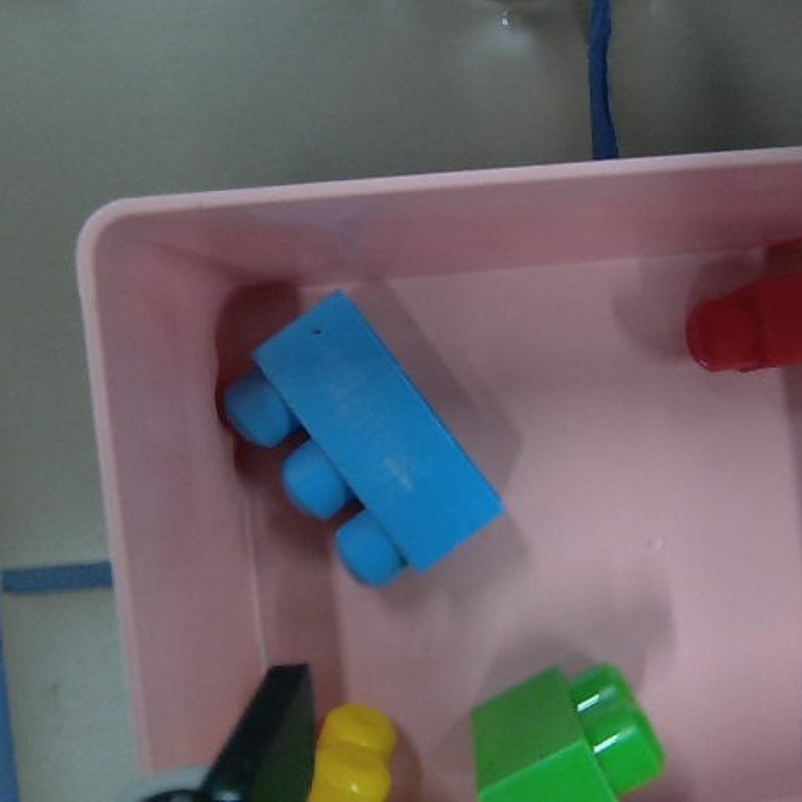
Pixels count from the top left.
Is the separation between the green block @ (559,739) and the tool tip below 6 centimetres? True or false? false
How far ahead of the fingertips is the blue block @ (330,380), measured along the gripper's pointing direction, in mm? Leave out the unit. 117
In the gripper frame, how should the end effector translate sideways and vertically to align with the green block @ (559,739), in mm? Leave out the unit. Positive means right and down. 5, 66
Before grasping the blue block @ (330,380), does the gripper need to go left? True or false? true
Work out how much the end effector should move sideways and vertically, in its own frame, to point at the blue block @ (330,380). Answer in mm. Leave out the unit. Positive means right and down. -72, -46
